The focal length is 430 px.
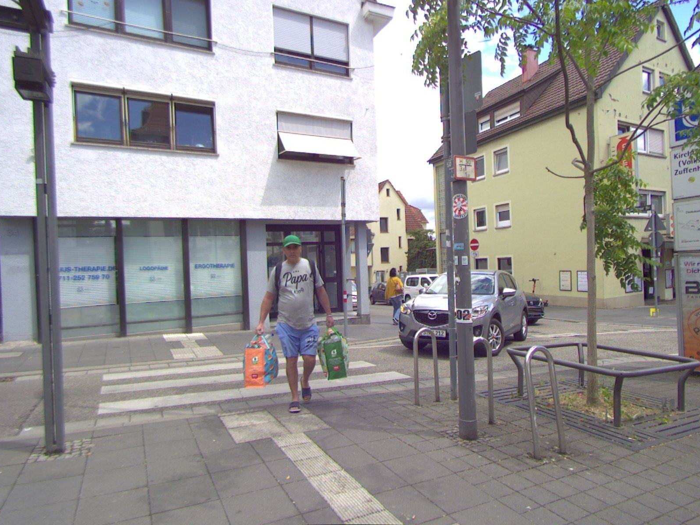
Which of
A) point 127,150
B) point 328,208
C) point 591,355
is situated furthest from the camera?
point 328,208

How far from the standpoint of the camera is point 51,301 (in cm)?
352

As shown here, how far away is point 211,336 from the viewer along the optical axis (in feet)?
31.1

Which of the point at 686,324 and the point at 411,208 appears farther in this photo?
the point at 411,208

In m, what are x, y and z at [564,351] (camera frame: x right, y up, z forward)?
(4.02, -1.60, 8.00)

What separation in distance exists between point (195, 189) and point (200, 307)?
280cm

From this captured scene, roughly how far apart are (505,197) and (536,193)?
2113 millimetres

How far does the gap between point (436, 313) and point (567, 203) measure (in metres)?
14.6

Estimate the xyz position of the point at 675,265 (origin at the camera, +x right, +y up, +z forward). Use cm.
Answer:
(488, -4, 639)

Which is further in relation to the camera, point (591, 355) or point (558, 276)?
point (558, 276)

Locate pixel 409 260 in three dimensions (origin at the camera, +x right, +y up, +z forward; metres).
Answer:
(5.87, 0.23, 42.60)

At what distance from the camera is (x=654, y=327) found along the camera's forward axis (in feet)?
39.6

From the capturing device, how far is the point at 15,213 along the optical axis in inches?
355

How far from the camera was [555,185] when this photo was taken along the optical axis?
20.0m

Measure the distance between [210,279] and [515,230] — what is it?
55.1 ft

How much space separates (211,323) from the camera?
1077cm

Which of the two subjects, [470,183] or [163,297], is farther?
[470,183]

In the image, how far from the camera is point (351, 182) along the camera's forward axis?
12347 millimetres

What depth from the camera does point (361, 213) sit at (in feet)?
40.8

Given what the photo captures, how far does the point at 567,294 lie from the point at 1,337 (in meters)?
20.1

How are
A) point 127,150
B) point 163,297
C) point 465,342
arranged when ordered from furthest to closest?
point 163,297 > point 127,150 > point 465,342

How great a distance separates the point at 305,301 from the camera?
4.78m

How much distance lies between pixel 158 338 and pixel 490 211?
1955 cm
